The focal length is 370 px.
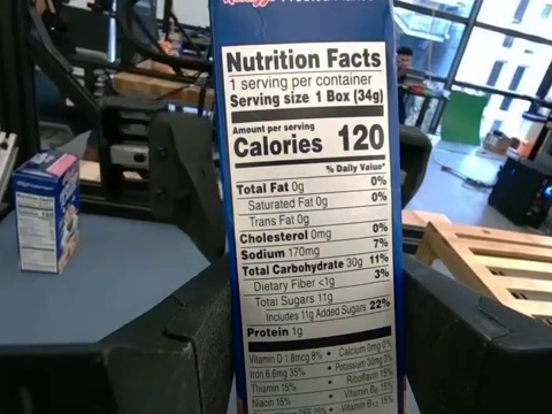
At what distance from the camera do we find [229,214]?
0.268 ft

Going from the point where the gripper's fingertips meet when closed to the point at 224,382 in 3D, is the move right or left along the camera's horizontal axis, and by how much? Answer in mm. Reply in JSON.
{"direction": "left", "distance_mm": 25}

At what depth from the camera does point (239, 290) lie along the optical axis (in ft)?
0.274

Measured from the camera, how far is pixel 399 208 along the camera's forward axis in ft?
0.278

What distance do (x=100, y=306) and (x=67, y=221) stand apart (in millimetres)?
105

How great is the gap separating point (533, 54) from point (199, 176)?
517.6 centimetres

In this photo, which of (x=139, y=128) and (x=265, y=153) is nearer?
(x=265, y=153)

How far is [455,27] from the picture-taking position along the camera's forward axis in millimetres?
4031

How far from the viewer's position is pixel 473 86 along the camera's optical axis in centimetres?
415.5

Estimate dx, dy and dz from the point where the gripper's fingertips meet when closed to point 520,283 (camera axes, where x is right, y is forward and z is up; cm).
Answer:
(16.7, 15.9, -3.9)

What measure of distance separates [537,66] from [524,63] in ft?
0.479

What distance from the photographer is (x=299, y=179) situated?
0.081 metres

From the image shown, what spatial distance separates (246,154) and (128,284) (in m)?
0.397

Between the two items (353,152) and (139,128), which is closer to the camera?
(353,152)

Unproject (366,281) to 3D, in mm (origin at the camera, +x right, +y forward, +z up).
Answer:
(21, 84, -17)

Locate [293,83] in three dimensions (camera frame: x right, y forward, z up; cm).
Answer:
(0.4, 7.9, 2.6)

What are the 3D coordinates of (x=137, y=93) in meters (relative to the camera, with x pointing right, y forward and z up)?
(-0.479, 1.299, 0.393)

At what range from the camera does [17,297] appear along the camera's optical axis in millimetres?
382

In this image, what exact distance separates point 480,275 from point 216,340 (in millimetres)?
255

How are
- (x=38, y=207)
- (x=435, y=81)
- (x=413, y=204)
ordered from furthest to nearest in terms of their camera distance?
(x=435, y=81) > (x=413, y=204) > (x=38, y=207)

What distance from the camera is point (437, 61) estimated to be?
4.168 metres

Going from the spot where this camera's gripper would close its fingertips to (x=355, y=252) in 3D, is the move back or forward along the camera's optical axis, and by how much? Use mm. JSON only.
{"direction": "back", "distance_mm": 25}

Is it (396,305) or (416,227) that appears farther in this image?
(416,227)

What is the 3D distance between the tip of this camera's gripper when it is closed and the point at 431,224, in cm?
26.0

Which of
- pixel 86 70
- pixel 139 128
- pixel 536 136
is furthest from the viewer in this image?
pixel 536 136

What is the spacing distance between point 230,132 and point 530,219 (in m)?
3.471

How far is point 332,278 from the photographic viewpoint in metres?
0.084
